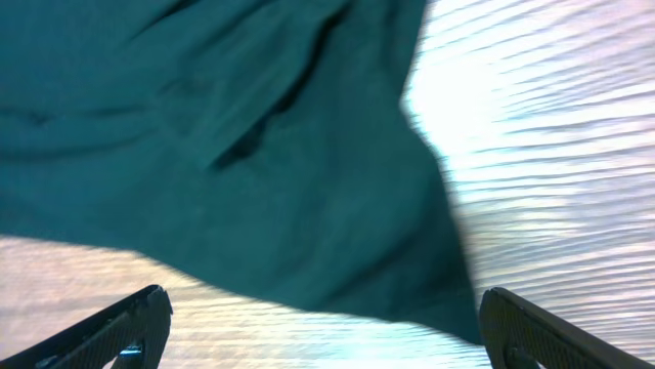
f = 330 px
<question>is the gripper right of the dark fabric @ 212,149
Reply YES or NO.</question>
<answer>YES</answer>
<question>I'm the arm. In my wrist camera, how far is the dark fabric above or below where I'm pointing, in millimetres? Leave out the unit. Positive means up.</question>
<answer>+4</answer>
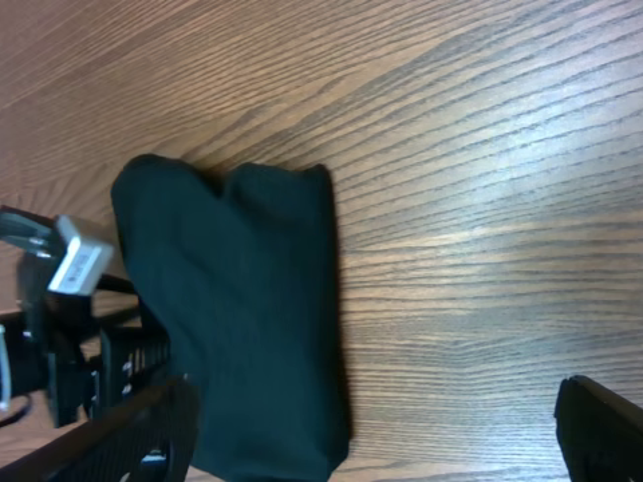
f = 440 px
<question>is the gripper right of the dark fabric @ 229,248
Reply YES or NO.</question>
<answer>YES</answer>
